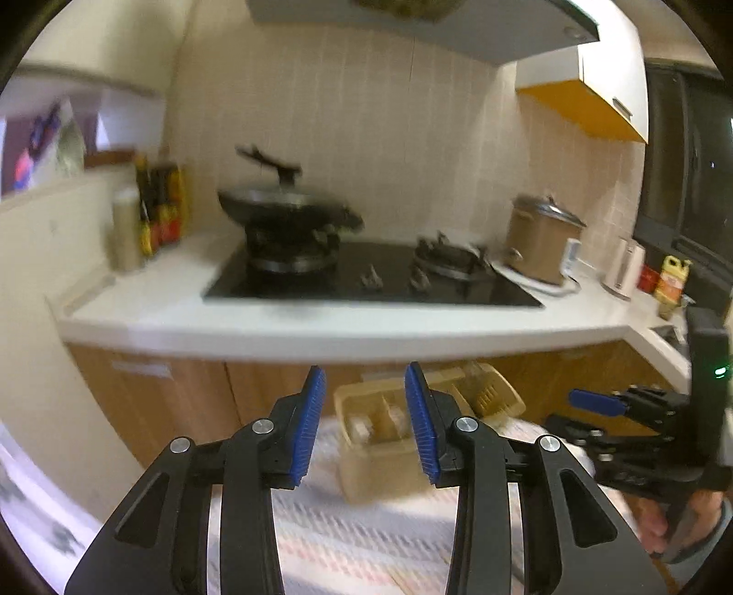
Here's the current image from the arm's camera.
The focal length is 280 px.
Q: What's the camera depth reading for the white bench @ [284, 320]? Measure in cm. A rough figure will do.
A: 41 cm
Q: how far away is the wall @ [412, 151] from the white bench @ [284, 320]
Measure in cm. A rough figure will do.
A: 73 cm
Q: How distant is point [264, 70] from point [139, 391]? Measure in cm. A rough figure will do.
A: 94 cm
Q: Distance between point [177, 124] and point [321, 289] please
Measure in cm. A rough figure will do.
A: 79 cm
